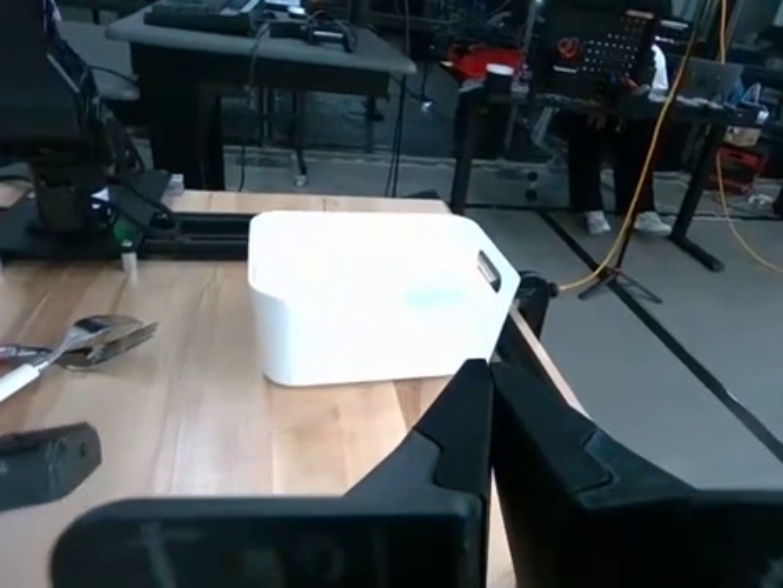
The white bin at [384, 287] is roughly 179 mm across.
